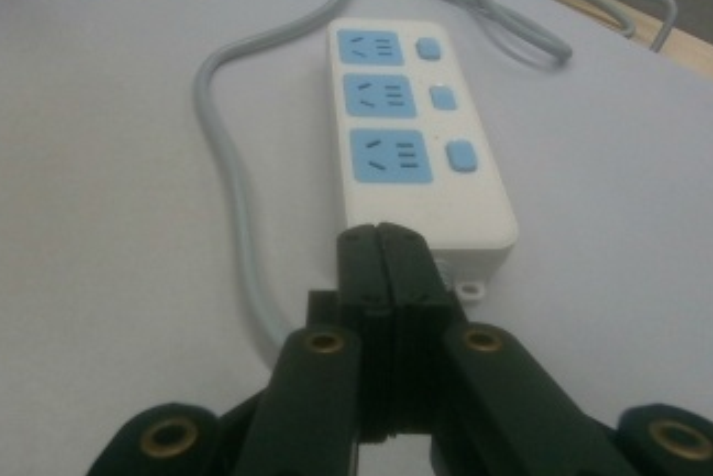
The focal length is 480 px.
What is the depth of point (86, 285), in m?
0.20
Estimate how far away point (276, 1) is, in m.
0.34
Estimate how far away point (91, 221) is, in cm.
21.4
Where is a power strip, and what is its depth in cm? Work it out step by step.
Pixel: (421, 175)
Edges: (342, 166), (489, 151)
Apparent size = √((489 − 342)² + (166 − 151)²) = 148 px
Physical size ≈ 6.9 cm
Depth = focal length × physical size / apparent size = 480 × 6.9 / 148 = 22.4 cm
